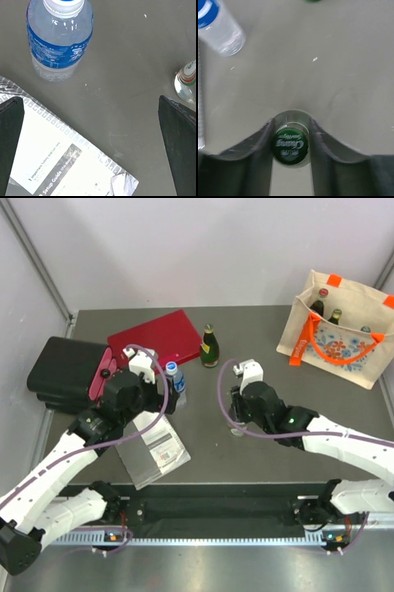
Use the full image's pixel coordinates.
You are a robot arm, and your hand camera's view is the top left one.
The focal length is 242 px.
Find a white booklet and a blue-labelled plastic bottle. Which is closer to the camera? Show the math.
White booklet: at (48, 164), depth ≈ 31.7 cm
Blue-labelled plastic bottle: at (60, 27), depth ≈ 18.9 cm
Depths: 18.9 < 31.7
Answer: blue-labelled plastic bottle
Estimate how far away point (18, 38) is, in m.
0.362
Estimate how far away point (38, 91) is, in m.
0.349
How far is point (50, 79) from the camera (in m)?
0.334
